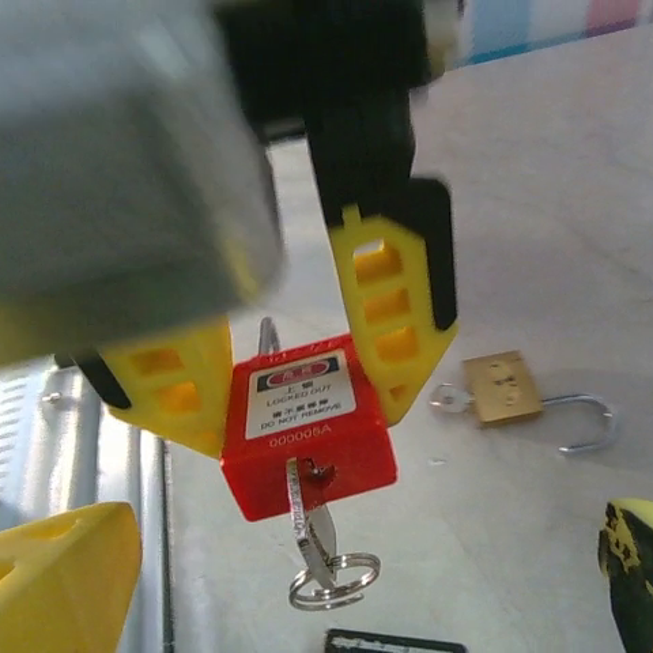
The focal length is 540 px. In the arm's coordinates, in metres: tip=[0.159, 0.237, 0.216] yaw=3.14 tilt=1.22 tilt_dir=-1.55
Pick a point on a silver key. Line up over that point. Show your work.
Silver key: at (313, 524)
Going straight down, the gripper lands at: (368, 529)
Gap right in the image ≈ -0.013 m
Gap up in the image ≈ 0.010 m
Image right, in the arm's axes = (cos(yaw), sin(yaw)) = (cos(3.14), sin(3.14)) = (-1.000, 0.002)
Image up, in the arm's axes = (-sin(yaw), cos(yaw)) = (-0.002, -1.000)
Move = gap right × image right + gap up × image up = -0.013 × (-1.000, 0.002) + 0.010 × (-0.002, -1.000) = (0.013, -0.010) m
Goal = tip + move = (0.159, 0.237) + (0.013, -0.010) = (0.172, 0.227) m
Distance to move = √(0.013² + (-0.010)²) = 0.016 m
Lined up already (within 0.02 m)? 0.016 < 0.02, so yes
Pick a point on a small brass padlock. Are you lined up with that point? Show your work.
Small brass padlock: at (501, 387)
Going straight down, the gripper lands at: (368, 529)
Gap right in the image ≈ 0.073 m
Gap up in the image ≈ 0.165 m
Image right, in the arm's axes = (cos(yaw), sin(yaw)) = (cos(3.14), sin(3.14)) = (-1.000, 0.002)
Image up, in the arm's axes = (-sin(yaw), cos(yaw)) = (-0.002, -1.000)
Move = gap right × image right + gap up × image up = 0.073 × (-1.000, 0.002) + 0.165 × (-0.002, -1.000) = (-0.073, -0.165) m
Goal = tip + move = (0.159, 0.237) + (-0.073, -0.165) = (0.086, 0.072) m
Distance to move = √((-0.073)² + (-0.165)²) = 0.180 m
Lined up (within 0.02 m)? 0.180 ≥ 0.02, so no
